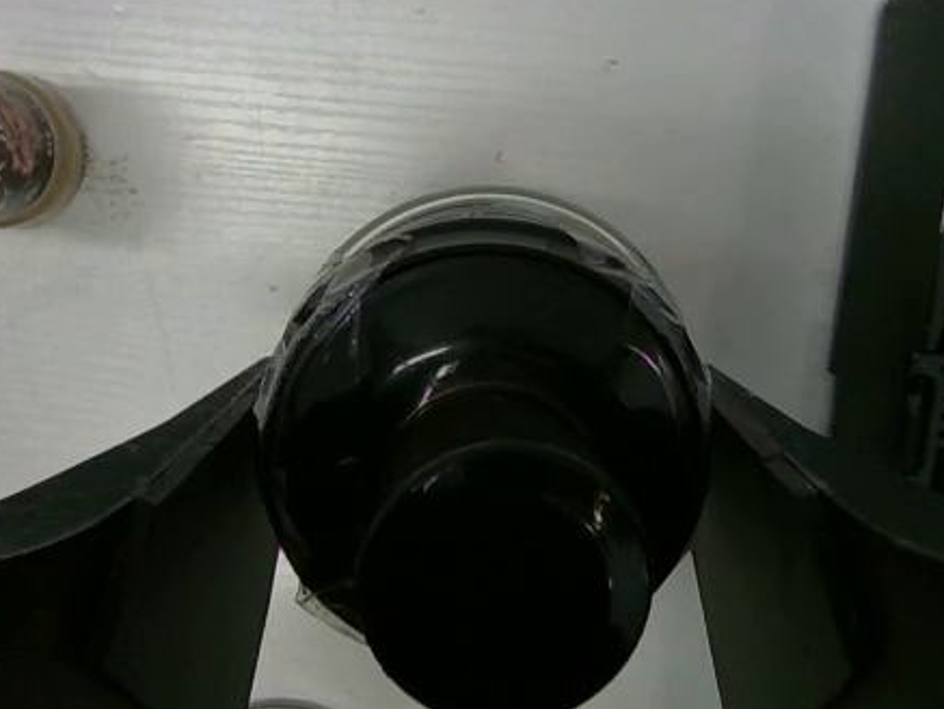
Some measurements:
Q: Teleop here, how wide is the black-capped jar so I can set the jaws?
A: 2 inches
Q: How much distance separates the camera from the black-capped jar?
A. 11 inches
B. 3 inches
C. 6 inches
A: B
